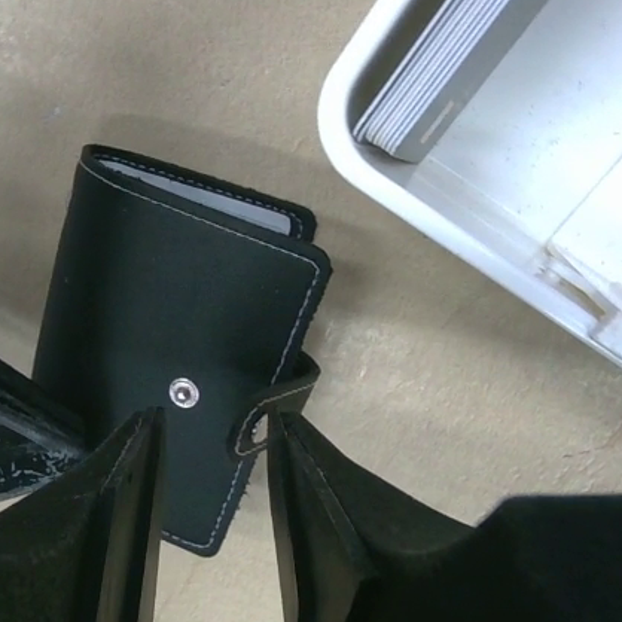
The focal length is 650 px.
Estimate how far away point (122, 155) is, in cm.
19.3
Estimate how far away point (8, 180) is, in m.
0.207
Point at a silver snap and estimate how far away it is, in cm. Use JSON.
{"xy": [185, 393], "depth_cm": 18.2}
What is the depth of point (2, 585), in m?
0.047
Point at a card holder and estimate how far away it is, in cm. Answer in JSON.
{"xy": [189, 271], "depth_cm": 17.1}
